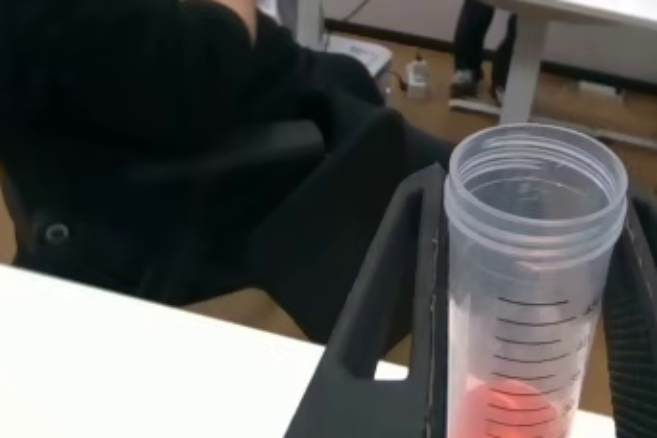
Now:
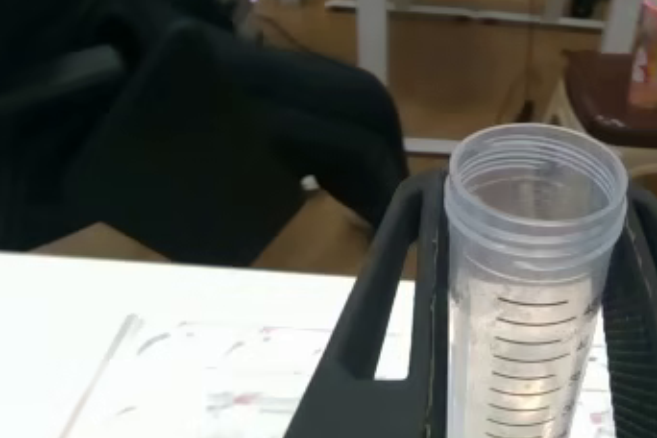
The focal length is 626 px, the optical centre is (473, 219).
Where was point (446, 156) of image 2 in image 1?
hidden
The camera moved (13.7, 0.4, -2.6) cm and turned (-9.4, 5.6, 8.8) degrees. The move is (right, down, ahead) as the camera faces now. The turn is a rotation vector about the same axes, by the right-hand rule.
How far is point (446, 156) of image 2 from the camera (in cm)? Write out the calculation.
Same point in image 1: hidden, so can't triangulate
Estimated depth ~ 172.1 cm
